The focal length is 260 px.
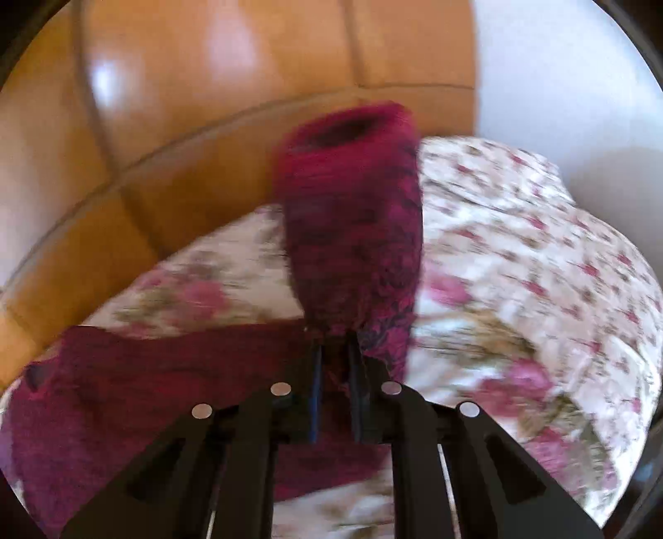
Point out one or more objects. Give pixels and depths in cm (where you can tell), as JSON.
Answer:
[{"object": "white wall", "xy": [559, 83]}, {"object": "floral quilt", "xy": [538, 257], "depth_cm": 23.6}]

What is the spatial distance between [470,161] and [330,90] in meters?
0.245

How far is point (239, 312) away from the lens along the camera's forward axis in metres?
0.235

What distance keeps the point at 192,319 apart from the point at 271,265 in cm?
10.3

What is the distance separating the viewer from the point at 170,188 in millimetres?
296

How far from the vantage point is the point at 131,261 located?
317 mm

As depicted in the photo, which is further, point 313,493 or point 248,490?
point 313,493

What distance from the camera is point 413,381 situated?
174 mm

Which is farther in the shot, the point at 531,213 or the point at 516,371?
the point at 531,213

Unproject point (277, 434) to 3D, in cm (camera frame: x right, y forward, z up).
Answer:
(-1.6, 6.3, -4.5)

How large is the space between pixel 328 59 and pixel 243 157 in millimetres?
205

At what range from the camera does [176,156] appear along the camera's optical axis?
0.275m

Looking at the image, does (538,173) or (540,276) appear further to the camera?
(538,173)

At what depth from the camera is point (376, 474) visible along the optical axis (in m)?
0.128

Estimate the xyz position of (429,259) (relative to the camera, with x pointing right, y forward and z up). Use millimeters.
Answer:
(104, 257, 20)

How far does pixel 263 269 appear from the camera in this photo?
0.881ft

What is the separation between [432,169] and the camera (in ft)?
1.126

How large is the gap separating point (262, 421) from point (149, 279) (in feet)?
1.102
